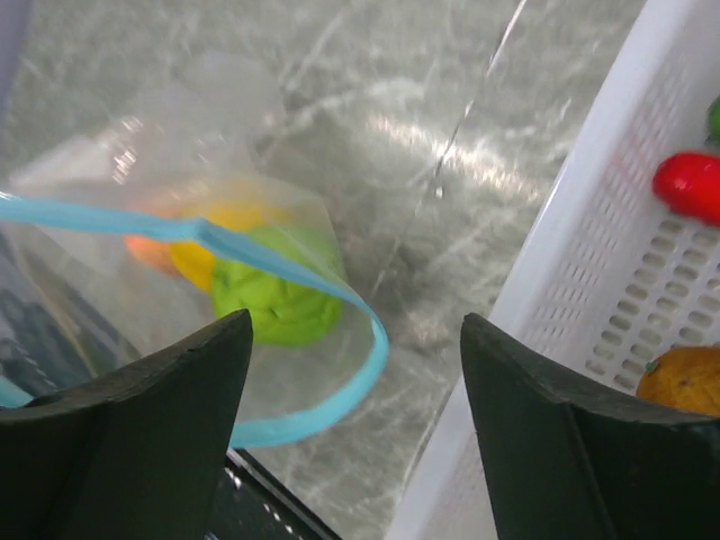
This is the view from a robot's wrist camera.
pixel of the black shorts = no black shorts in view
red pepper pixel = (689, 186)
pixel (429, 244) z distance from camera (mm) = 295
viewer distance to the lime-green round (mm) = 214
